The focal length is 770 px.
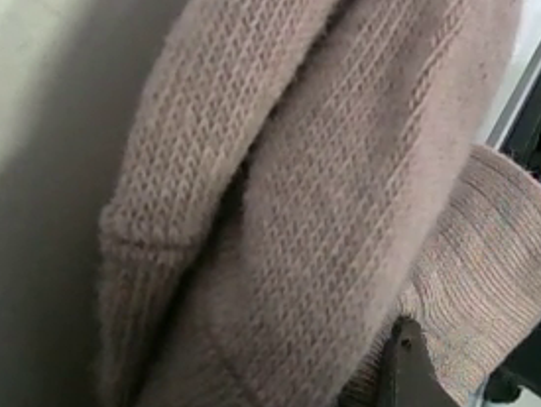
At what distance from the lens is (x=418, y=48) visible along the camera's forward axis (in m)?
0.087

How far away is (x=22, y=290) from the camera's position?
0.239 feet

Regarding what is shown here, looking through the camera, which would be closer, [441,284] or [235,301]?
[235,301]

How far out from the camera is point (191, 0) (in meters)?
0.080

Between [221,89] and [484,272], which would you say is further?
[484,272]

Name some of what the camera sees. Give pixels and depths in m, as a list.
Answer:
- taupe sock (307, 158): 0.084 m

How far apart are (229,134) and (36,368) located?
0.096 feet

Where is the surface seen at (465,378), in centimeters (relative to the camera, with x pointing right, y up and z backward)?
(4.0, -3.6, -15.2)

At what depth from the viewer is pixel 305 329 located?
81 mm

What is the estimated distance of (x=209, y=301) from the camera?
86 mm

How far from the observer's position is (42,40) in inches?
2.60

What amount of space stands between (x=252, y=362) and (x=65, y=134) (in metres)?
0.030

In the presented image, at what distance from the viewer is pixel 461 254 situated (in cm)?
14.7

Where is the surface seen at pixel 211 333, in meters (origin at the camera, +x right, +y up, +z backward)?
(-0.006, -0.014, -0.084)

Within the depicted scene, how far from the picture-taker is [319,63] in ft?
0.287

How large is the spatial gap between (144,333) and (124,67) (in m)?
0.028
